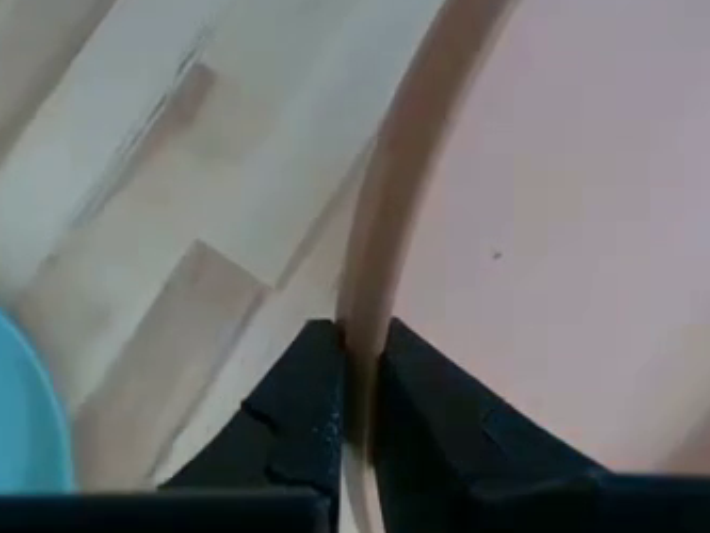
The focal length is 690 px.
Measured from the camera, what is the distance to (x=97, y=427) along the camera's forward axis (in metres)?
0.30

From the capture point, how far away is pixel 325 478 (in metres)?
0.06

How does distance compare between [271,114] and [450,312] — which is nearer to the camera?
[450,312]

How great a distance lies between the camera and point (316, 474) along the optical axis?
0.202 feet

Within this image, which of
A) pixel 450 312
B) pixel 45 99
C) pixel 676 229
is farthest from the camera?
pixel 45 99

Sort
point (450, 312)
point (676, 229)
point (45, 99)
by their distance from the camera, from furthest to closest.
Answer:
1. point (45, 99)
2. point (676, 229)
3. point (450, 312)

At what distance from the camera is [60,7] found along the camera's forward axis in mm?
286

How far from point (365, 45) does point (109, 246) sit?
14.2cm

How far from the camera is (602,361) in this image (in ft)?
0.49

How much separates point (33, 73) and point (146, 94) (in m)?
0.05

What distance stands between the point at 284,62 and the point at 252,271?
0.302ft

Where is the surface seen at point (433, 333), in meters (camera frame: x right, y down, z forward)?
(0.013, 0.011, 0.122)

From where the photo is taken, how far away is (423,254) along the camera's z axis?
114 mm

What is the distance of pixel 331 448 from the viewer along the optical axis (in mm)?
68

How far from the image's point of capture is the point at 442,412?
7.5cm

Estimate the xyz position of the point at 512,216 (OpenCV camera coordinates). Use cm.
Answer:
(2.6, -0.9, 12.1)

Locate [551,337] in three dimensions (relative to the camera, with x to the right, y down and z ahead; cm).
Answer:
(3.7, 1.4, 13.9)

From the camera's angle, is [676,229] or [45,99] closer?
[676,229]

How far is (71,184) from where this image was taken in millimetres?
290

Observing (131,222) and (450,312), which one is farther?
(131,222)

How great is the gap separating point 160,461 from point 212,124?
149 millimetres

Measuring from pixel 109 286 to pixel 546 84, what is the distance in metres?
0.23

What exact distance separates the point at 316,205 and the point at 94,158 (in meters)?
0.10
